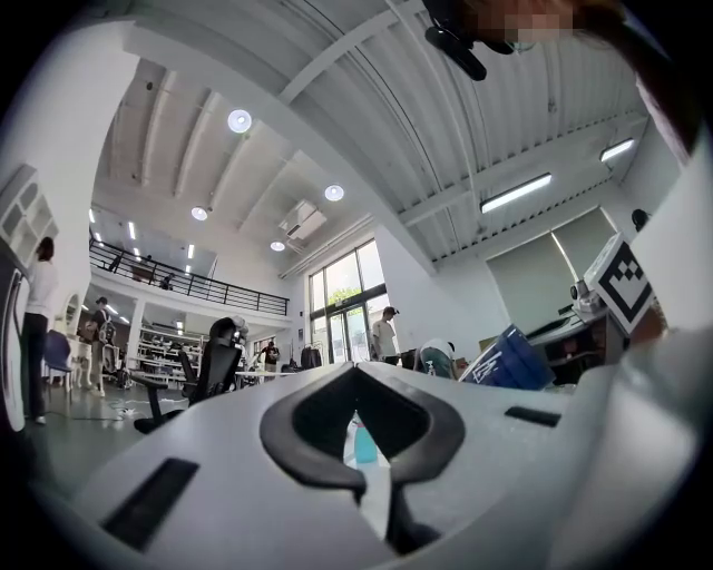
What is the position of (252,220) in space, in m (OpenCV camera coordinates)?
(-3.943, -2.329, 5.606)

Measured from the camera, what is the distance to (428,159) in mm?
1540

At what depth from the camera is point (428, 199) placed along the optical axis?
2054mm

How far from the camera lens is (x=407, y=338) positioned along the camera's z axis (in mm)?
3750

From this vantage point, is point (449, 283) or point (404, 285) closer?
point (449, 283)

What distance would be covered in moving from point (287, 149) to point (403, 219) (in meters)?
4.18

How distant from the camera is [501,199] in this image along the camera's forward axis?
1632 mm

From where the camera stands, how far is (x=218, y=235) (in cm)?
517.9

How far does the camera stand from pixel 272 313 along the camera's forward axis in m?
6.21

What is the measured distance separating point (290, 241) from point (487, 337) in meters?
6.85

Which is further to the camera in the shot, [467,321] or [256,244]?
[256,244]

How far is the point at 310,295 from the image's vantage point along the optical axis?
6.84 metres

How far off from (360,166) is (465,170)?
1343 millimetres

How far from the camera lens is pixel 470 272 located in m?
3.29

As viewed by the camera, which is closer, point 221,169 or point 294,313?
point 221,169

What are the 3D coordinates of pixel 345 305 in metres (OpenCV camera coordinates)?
(-0.342, 0.807, 5.660)

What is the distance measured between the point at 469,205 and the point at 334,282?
16.454 feet

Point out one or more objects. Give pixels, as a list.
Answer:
- blue cup (514, 359)
